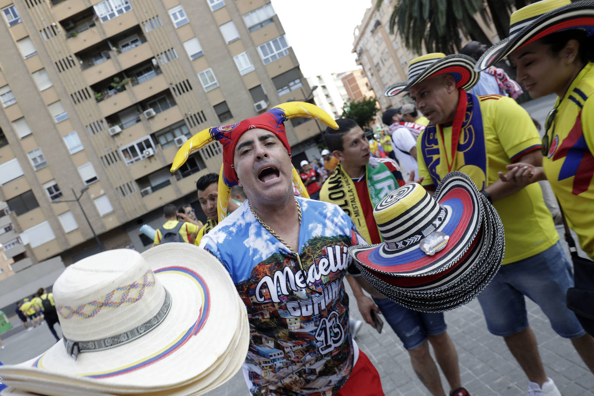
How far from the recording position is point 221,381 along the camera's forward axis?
5.03ft

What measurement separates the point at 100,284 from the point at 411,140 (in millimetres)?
5190

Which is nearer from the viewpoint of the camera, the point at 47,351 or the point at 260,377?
the point at 47,351

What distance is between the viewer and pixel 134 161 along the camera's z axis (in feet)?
107

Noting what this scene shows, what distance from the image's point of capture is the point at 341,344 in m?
2.58

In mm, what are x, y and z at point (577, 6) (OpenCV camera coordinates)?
(1358, -926, 1987)

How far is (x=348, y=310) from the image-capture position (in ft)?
9.15

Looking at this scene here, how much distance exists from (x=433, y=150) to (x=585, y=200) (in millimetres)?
1359

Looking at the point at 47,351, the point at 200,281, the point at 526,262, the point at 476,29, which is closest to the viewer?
the point at 47,351

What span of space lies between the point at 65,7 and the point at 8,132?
10676 millimetres

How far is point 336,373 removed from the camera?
255 centimetres

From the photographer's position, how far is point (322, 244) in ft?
8.23

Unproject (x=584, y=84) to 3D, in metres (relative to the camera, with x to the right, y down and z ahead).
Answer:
(1.45, -0.57, 2.06)

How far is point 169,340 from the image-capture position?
62.2 inches

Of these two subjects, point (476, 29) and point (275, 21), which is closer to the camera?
point (476, 29)

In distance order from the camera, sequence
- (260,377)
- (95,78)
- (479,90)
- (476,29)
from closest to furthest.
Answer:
(260,377), (479,90), (476,29), (95,78)

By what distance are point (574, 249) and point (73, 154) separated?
3550cm

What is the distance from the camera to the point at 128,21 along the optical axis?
1246 inches

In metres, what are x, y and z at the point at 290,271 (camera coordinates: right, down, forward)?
(-0.04, 0.42, 2.36)

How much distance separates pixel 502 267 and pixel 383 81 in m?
76.8

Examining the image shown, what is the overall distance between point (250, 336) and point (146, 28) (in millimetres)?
34352

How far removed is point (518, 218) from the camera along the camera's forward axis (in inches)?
117

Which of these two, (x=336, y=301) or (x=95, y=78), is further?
(x=95, y=78)
